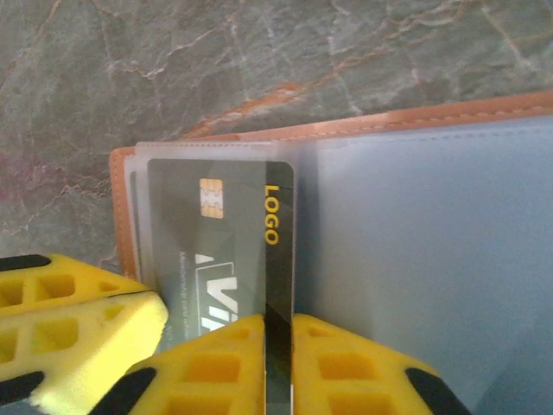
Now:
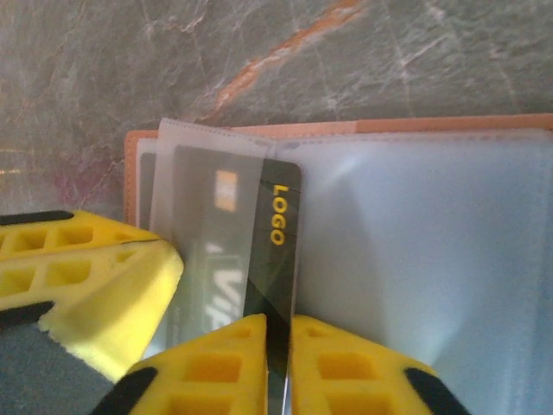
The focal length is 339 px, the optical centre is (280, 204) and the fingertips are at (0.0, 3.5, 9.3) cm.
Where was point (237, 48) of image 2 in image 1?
[194, 104]
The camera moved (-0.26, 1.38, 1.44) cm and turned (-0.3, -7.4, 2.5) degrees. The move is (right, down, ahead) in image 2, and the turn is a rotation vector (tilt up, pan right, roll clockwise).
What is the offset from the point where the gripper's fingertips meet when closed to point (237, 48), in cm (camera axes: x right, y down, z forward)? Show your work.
Same point in image 1: (194, 104)
Lens distortion: small
Corrected for the turn = (194, 104) rotated by (0.3, 7.4, -2.5) degrees = (235, 107)
Disparity in y = 107 − 48 = 59 px
Pixels from centre = 107 − 204 = -97 px
Depth = (focal length × move down − pixels from centre × move ahead) / disparity = (339 × 1.38 − (-97) × 1.44) / 59 = (467.82 − (-139.68)) / 59 = 607.5 / 59 = 10.3 cm
Right of the camera = (x − centre x) × depth / focal length = (237 − 280) × 10.3 / 339 = -1.3 cm
Down from the camera = (y − centre y) × depth / focal length = (48 − 204) × 10.3 / 339 = -4.7 cm
From the fingertips = (right, down, depth) − fingertips = (-1.3, -4.7, 10.3) − (0.0, 3.5, 9.3) = (-1.3, -8.2, 1.0) cm
If I closed now, would that point be between the fingertips? no
